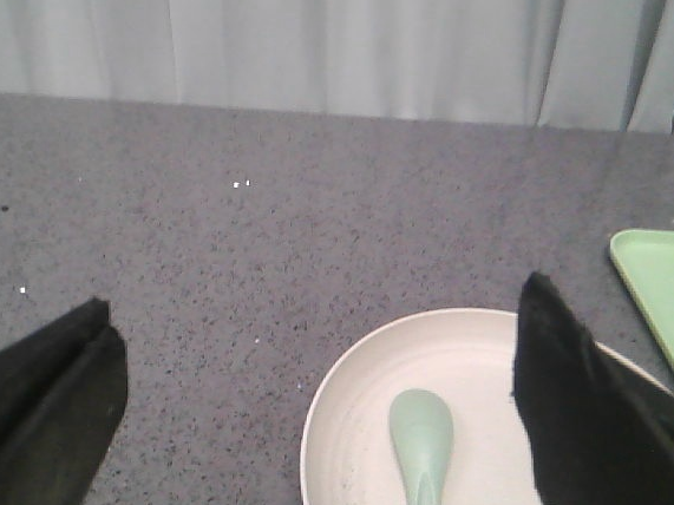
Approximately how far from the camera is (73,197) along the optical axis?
0.54 m

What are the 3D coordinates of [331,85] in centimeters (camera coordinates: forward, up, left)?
(69.6, 20.4, 0.7)

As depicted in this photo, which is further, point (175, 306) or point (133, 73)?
point (133, 73)

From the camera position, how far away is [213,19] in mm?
652

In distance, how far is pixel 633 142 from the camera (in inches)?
27.06

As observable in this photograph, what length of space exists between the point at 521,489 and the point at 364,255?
0.22 metres

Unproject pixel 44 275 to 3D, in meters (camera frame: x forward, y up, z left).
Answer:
(0.451, -0.017, 0.226)

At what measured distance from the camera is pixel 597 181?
0.61 m

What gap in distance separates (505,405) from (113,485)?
9.21 inches

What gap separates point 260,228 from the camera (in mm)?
513

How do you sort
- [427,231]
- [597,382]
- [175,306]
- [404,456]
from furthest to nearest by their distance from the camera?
[427,231], [175,306], [404,456], [597,382]

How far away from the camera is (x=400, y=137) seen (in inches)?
26.51

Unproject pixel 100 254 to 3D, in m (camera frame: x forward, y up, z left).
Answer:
(0.474, -0.001, 0.192)

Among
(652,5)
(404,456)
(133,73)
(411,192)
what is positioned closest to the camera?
(404,456)

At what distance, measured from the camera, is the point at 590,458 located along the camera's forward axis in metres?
0.08

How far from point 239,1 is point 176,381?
1.474 ft

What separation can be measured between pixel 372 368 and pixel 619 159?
436mm

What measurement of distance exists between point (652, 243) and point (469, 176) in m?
0.18

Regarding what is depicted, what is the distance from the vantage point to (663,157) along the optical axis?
2.154 ft

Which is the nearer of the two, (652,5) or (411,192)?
(411,192)

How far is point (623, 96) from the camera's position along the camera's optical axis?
68.0cm

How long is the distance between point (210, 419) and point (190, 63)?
0.47 m

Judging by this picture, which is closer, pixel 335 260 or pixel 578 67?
pixel 335 260
